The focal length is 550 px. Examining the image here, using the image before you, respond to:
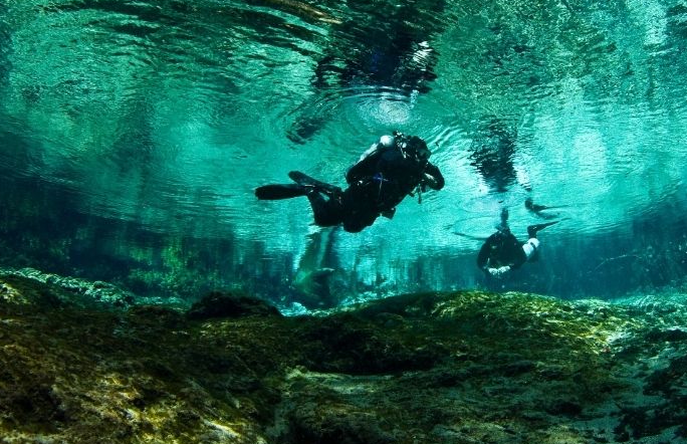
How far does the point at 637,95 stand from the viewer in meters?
15.9

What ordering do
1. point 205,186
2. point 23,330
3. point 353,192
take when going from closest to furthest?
point 23,330, point 353,192, point 205,186

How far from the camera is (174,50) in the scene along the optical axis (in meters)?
14.2

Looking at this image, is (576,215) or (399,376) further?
(576,215)

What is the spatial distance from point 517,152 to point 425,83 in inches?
268

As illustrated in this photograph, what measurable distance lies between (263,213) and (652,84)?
1948 cm

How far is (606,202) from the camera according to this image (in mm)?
27875

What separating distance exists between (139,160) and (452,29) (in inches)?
599

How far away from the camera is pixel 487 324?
20.3 feet

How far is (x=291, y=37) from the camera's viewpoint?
12805mm

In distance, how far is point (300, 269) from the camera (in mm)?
39467

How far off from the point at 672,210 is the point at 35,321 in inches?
1364

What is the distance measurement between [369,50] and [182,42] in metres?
4.53

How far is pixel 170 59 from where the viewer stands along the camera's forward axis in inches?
580

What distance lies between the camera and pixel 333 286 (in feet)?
94.5

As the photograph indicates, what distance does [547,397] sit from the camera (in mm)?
4143

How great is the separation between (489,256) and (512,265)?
0.82 meters

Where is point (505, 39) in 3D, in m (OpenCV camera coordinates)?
(3.96, -4.45, 12.52)

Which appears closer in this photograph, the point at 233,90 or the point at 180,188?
the point at 233,90

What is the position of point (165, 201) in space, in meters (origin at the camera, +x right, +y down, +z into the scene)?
(-8.36, -1.19, 28.47)

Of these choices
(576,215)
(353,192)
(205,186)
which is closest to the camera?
(353,192)

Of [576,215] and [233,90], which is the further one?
[576,215]

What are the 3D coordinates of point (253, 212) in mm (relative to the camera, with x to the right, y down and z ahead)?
(-4320, -651, 29099)
